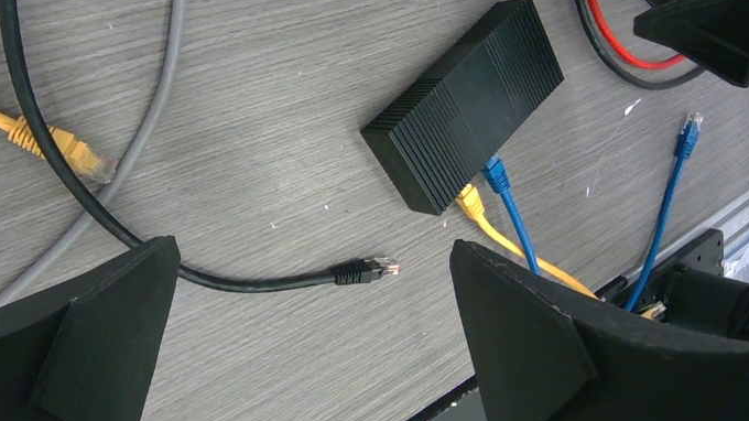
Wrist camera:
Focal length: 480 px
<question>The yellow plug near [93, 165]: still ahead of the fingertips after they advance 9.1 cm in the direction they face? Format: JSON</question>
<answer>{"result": false}</answer>
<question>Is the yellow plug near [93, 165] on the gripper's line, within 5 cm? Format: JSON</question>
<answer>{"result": false}</answer>
